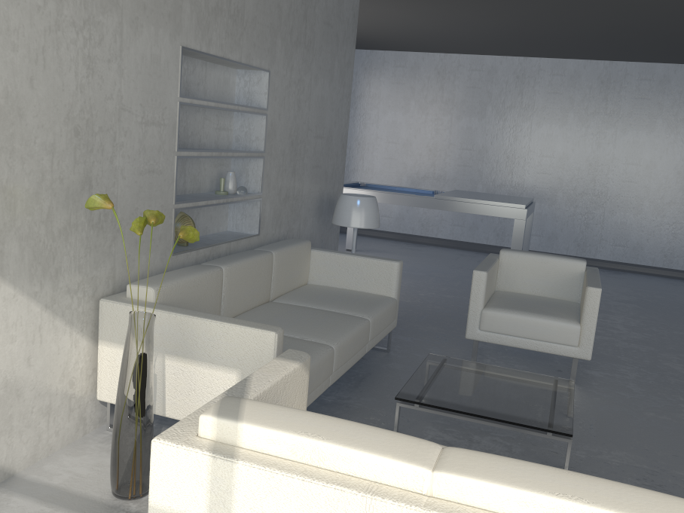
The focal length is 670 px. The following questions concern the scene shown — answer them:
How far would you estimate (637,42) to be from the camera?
258 inches

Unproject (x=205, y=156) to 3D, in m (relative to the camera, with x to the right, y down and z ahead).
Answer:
(-0.69, -0.51, 3.39)

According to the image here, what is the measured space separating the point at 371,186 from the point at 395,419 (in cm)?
485

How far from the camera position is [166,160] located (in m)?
3.09

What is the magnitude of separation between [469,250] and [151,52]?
21.2ft

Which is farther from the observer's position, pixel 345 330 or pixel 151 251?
pixel 345 330

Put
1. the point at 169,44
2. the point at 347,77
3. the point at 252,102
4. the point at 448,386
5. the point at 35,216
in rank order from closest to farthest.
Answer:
the point at 35,216 → the point at 169,44 → the point at 448,386 → the point at 252,102 → the point at 347,77

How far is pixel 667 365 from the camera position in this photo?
14.7ft

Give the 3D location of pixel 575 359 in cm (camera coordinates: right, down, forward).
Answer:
(139, 61, 397)

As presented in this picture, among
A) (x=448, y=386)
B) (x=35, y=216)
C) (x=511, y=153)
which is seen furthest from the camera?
(x=511, y=153)

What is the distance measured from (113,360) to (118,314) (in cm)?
20

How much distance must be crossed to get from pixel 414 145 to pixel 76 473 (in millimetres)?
7003

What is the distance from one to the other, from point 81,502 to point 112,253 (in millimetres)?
993

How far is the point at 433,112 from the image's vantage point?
8.70 meters

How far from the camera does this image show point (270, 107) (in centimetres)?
401

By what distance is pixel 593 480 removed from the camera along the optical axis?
1410 millimetres

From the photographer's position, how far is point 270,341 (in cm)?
250

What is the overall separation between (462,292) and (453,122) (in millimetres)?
3202

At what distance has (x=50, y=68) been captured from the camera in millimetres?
2359

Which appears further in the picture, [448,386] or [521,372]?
[521,372]

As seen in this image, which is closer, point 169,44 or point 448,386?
point 169,44

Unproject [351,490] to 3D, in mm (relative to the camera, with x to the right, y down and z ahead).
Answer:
(20, 496, 1424)

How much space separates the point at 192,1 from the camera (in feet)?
10.2
